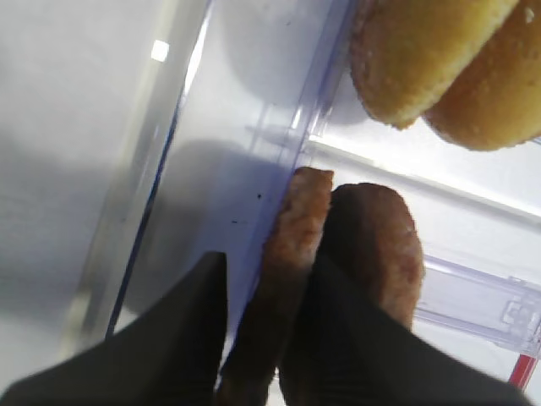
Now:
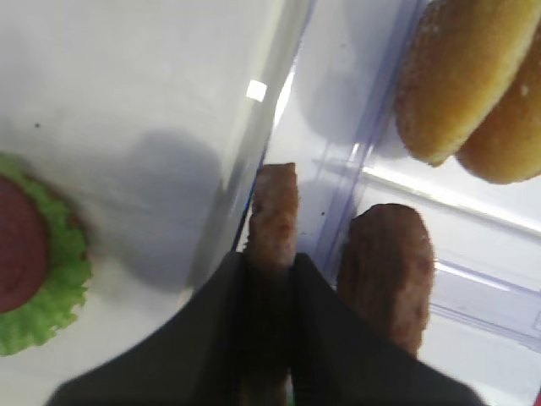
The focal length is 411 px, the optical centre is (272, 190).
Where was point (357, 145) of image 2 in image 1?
[302, 106]
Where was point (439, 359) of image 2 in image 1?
hidden
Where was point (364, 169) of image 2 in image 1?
[311, 138]
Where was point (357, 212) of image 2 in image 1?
hidden
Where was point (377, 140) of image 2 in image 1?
[326, 101]
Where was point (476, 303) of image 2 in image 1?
[439, 295]
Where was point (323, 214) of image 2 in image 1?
[259, 197]
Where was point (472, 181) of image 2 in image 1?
[437, 152]
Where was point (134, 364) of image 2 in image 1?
on the gripper
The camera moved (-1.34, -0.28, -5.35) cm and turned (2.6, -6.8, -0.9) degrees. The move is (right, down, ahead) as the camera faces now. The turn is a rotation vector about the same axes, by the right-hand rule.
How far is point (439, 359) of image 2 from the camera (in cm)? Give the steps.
In image 1: hidden, so can't triangulate
Estimated depth ≈ 26.7 cm
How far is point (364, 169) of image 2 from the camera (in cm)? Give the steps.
In image 1: (311, 138)
Lens distortion: small
Without the rotation = (311, 138) rotated by (-2.6, 6.8, 0.9) degrees = (361, 157)
Shift in y = 157 - 169 = -12 px
Pixels from centre = 157 - 190 = -33 px
Depth = (focal length * move down - pixels from centre * move ahead) / shift = (411 * (-0.28) - (-33) * (-5.35)) / (-12) = (-115.08 - 176.55) / (-12) = -291.63 / (-12) = 24.3 cm
